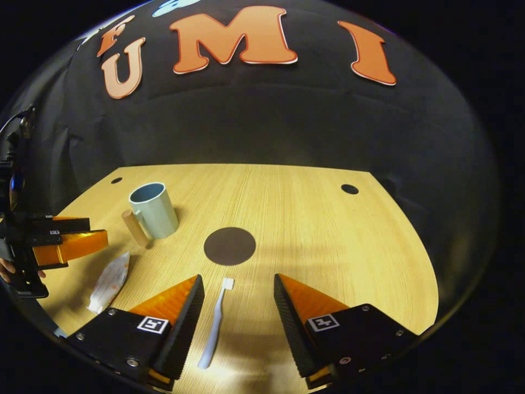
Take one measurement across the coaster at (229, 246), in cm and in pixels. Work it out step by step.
True span ≈ 8.9 cm
Edges: (204, 246), (255, 246)
Span in the image = 255 − 204 = 51 px
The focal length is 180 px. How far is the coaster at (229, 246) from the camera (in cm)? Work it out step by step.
Depth = focal length × true span / span in the image = 180 × 8.9 / 51 = 31.4 cm
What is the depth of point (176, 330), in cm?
6.5
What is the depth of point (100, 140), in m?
0.59
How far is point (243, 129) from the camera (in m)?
0.49
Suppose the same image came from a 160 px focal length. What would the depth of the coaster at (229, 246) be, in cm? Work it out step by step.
Depth = focal length × true span / span in the image = 160 × 8.9 / 51 = 27.9 cm
